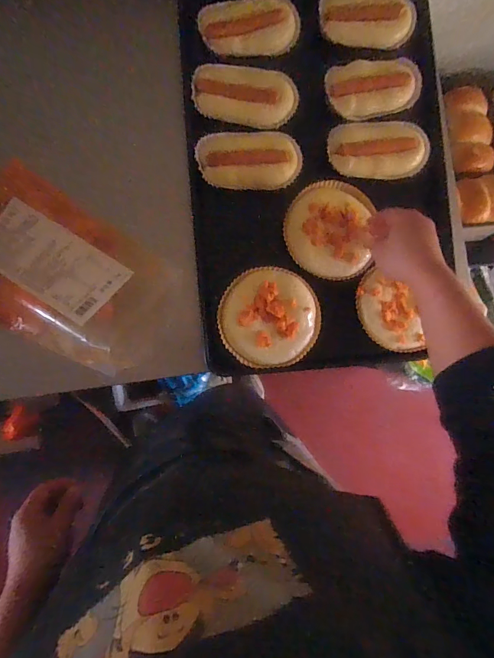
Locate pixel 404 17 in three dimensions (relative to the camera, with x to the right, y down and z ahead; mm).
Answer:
(251, -495, 621)

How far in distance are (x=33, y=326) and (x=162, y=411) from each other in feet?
2.988

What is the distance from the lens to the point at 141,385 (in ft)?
4.385

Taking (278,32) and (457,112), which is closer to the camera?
(278,32)

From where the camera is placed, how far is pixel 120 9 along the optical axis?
624 millimetres

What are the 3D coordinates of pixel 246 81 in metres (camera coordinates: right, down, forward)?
(-0.001, -0.369, 0.584)

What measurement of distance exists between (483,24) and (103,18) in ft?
2.360

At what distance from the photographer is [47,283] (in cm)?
49.4

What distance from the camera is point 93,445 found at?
1340 mm

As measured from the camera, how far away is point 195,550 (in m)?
0.264

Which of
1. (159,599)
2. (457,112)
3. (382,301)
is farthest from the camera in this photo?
(457,112)

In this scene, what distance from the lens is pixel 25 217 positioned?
0.527 meters

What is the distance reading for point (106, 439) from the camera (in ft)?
4.470

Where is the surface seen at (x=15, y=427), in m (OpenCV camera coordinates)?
(-0.584, 0.251, 0.966)

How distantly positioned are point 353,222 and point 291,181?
11.5 centimetres

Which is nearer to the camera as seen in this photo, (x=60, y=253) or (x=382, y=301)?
(x=60, y=253)

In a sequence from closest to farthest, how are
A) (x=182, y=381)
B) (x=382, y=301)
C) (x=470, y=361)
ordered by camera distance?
(x=470, y=361), (x=382, y=301), (x=182, y=381)

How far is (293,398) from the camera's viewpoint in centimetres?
84.6

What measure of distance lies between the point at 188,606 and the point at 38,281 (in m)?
0.425

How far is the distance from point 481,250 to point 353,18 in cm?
66.4

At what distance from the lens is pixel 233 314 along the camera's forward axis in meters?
0.567

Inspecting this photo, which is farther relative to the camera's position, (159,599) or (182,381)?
(182,381)

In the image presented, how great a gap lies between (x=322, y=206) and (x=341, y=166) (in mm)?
73
